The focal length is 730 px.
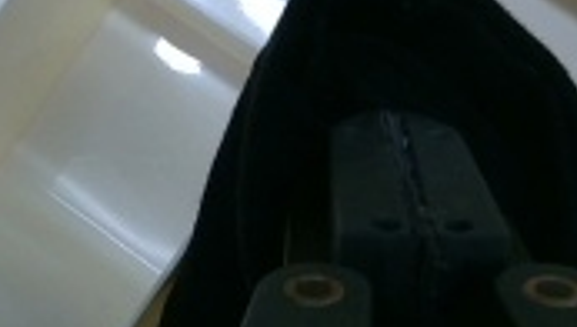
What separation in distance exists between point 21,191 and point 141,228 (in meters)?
0.031

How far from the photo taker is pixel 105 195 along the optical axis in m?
0.186

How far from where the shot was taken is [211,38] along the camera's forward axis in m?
0.181

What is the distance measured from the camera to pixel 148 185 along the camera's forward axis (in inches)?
7.32

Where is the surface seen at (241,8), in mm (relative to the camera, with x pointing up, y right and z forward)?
(40, -12, 185)

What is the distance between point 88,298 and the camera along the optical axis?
6.30 inches

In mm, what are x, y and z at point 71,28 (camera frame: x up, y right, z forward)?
(32, -51, 174)

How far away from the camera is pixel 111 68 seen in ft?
0.613

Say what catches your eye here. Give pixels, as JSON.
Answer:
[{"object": "cloth", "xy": [405, 78]}]

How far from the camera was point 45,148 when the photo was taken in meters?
0.187

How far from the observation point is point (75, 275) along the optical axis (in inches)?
6.68

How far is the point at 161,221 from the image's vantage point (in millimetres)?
185
